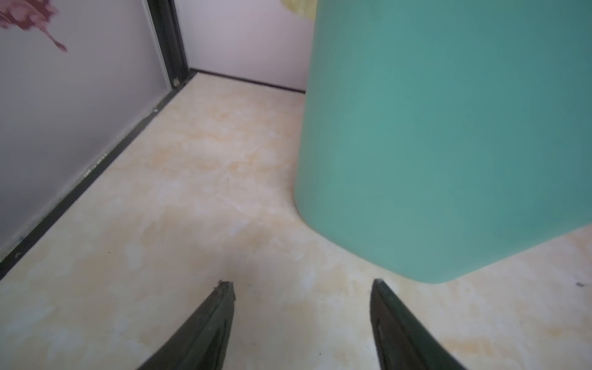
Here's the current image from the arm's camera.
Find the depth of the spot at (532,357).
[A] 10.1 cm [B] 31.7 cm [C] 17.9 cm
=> C
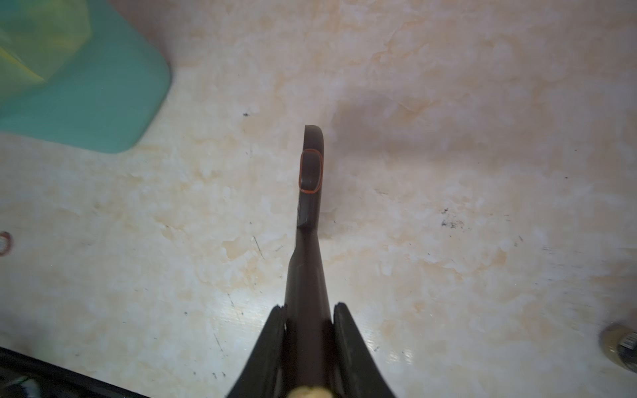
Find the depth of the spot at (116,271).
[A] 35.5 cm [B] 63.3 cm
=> A
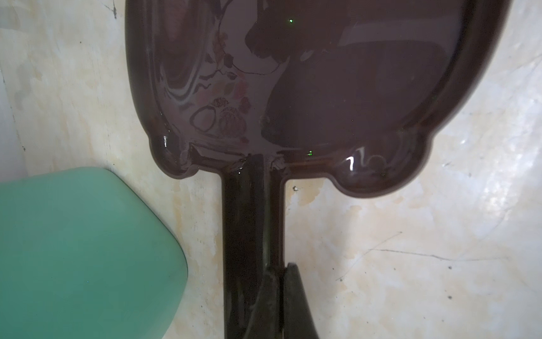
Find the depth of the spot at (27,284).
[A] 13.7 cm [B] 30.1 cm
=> A
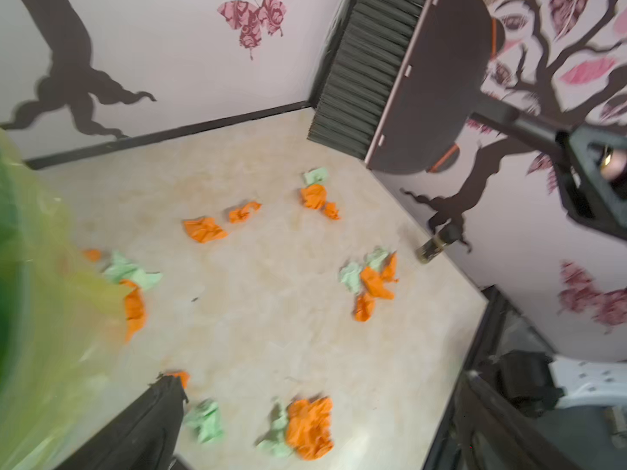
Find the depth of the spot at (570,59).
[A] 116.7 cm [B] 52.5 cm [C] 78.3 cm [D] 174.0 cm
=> B
